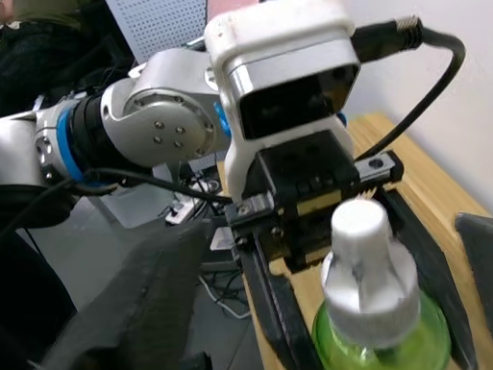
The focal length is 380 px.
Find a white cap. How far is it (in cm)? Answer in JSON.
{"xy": [369, 272], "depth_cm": 9.6}
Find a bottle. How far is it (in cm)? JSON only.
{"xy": [380, 332], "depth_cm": 10.3}
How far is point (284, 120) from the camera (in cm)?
14.0
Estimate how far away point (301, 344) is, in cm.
11.9
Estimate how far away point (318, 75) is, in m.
0.115
